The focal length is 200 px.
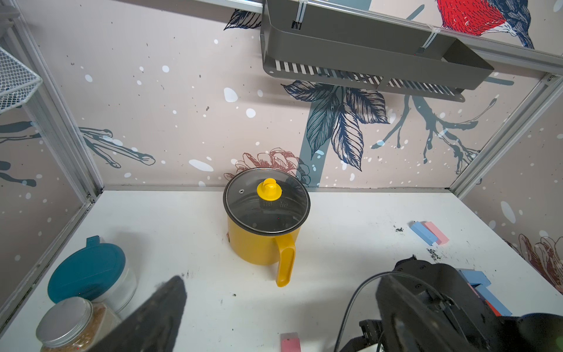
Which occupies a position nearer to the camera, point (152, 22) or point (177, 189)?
point (152, 22)

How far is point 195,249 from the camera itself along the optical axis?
1.366 ft

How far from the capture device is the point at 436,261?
1.618ft

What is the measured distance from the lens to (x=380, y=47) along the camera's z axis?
399 mm

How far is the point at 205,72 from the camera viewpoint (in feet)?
1.380

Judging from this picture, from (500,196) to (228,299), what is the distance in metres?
0.881

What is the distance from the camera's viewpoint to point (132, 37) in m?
0.365

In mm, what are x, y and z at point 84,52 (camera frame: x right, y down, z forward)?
(-362, -207, 365)

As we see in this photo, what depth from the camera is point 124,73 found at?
0.396 m

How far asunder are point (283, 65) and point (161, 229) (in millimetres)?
407

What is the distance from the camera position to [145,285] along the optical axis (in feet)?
1.159

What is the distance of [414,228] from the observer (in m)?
0.554

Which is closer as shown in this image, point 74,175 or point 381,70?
point 381,70

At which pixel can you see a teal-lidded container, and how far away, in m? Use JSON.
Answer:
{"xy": [88, 271], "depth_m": 0.283}

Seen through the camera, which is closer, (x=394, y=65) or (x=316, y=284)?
(x=394, y=65)

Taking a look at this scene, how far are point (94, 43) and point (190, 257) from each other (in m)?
0.416

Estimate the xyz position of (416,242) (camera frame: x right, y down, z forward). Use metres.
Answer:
(0.365, 0.176, 0.528)

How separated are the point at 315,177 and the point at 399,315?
0.571m

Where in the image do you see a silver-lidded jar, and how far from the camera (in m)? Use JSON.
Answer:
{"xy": [67, 323], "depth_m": 0.215}
